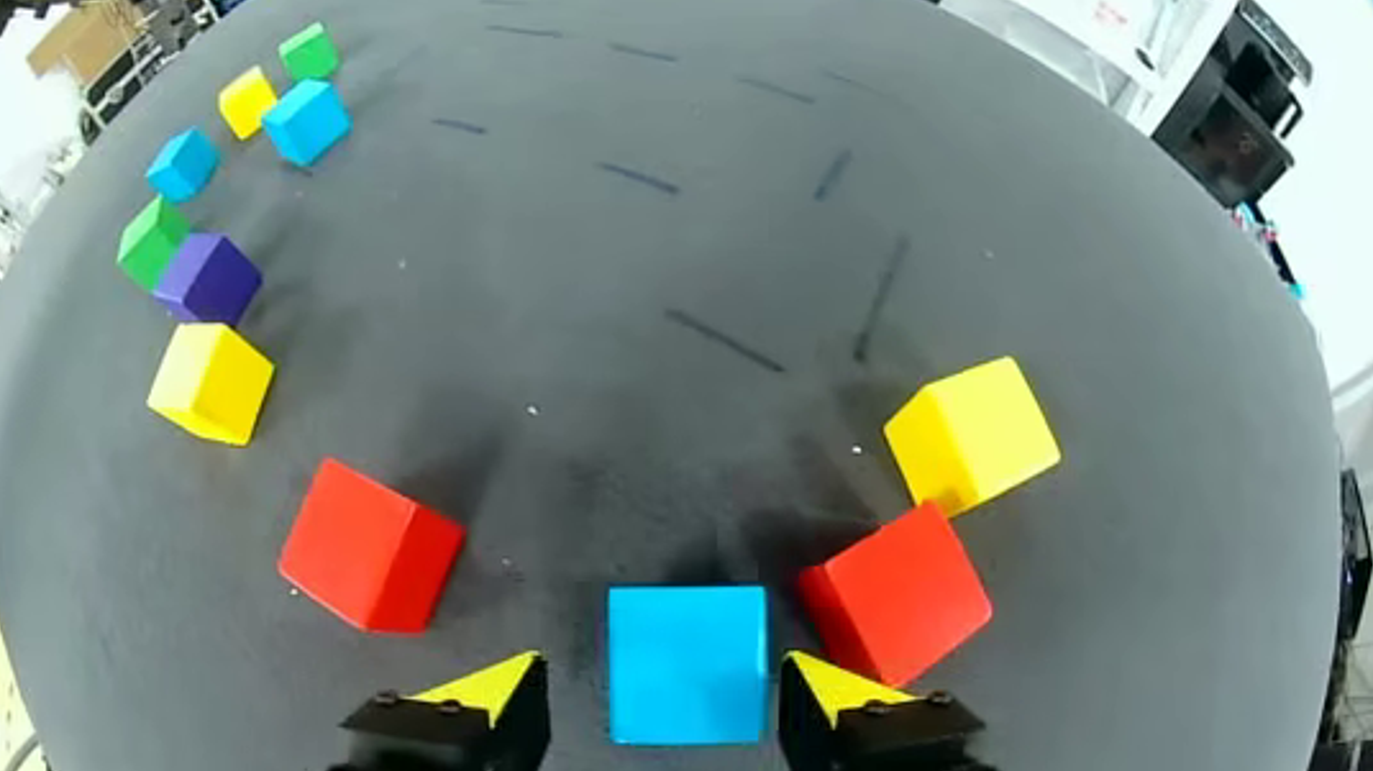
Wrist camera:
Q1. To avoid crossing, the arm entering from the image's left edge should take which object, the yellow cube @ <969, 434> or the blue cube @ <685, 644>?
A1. the blue cube

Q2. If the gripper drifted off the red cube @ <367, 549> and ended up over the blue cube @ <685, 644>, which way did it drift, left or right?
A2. right

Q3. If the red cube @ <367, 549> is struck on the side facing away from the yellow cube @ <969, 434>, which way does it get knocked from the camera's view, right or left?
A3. right

